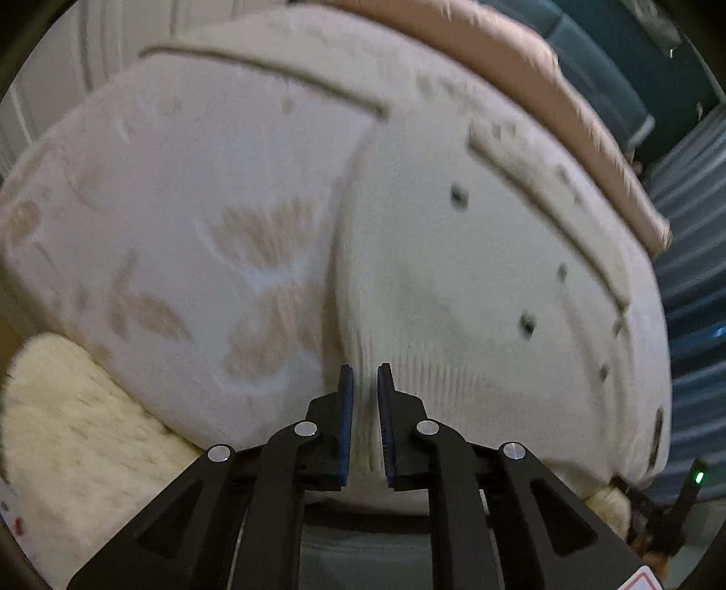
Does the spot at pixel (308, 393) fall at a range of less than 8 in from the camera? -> Yes.
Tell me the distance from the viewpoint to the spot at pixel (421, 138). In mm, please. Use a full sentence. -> The spot at pixel (421, 138) has a depth from the camera of 269 mm.
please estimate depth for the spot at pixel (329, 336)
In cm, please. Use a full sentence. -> Seen from the camera, the spot at pixel (329, 336) lies at a depth of 16.0 cm.
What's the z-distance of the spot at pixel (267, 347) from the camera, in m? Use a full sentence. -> The distance between the lens and the spot at pixel (267, 347) is 0.147 m.
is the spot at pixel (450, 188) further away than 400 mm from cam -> No.
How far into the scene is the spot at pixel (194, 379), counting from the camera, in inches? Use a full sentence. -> The distance from the camera to the spot at pixel (194, 379) is 5.0 in.
